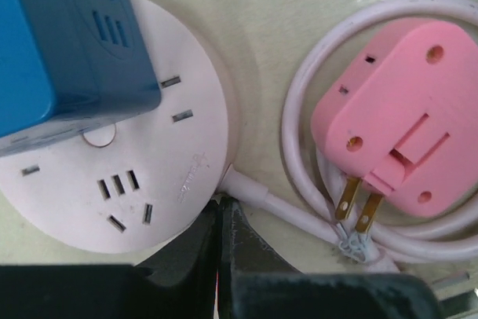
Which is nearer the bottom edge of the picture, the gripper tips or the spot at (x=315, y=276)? The spot at (x=315, y=276) is closer to the bottom edge than the gripper tips.
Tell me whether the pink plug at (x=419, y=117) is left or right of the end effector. Right, I think.
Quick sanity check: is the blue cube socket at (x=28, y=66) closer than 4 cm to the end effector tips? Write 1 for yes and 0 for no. 0
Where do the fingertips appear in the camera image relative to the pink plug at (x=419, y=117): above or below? The fingertips appear below the pink plug at (x=419, y=117) in the camera image.
